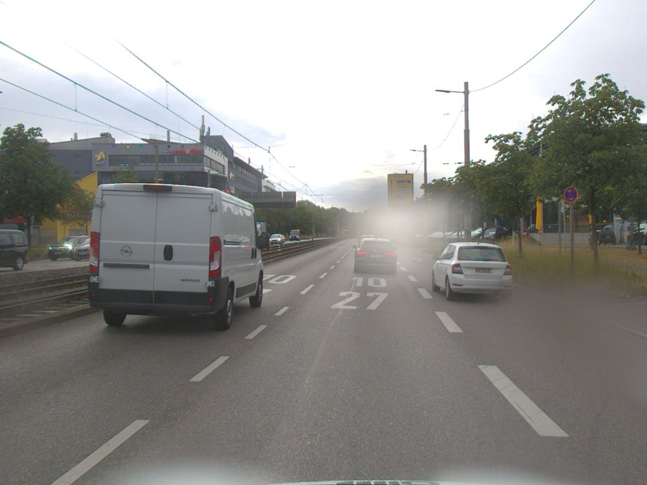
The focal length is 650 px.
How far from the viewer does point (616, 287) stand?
1662 centimetres

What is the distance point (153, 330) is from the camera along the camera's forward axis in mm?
10572

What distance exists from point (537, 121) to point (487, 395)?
14.7 metres

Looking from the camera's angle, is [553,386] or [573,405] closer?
[573,405]

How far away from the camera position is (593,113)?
1822cm

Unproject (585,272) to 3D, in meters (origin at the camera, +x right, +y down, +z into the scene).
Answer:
(8.15, 0.90, 20.00)

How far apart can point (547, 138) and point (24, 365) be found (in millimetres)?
15410

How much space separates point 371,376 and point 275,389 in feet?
3.87

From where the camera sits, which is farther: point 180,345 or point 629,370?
point 180,345

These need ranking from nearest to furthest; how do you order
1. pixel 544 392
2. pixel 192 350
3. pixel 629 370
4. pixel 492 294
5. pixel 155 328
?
1. pixel 544 392
2. pixel 629 370
3. pixel 192 350
4. pixel 155 328
5. pixel 492 294

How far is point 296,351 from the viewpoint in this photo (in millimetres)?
9138

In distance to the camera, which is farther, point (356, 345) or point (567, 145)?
point (567, 145)

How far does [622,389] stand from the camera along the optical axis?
697 centimetres

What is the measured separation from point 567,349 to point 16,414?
7401 mm

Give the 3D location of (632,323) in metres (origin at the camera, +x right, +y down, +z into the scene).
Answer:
(5.97, 1.48, 12.36)

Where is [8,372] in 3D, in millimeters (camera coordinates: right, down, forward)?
(-3507, 1377, 7470)

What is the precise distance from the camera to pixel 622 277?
59.6 ft

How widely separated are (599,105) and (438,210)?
29826 millimetres

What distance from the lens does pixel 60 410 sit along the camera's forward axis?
5899 mm

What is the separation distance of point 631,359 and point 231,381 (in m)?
5.50

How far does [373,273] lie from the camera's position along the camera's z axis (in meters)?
26.3

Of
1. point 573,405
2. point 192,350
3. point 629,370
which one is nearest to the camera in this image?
point 573,405

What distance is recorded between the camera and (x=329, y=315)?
13.3 meters
